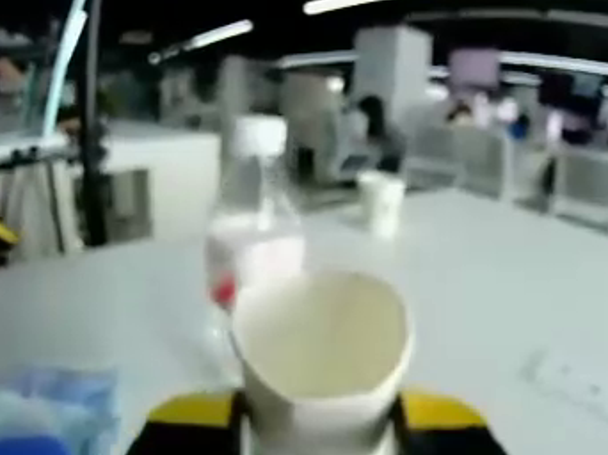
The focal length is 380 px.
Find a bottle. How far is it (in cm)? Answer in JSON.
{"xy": [253, 244], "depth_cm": 20.3}
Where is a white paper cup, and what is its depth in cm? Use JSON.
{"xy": [379, 189], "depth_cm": 54.6}
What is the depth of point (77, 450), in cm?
15.3
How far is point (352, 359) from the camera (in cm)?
9.3
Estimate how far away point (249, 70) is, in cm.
528.4
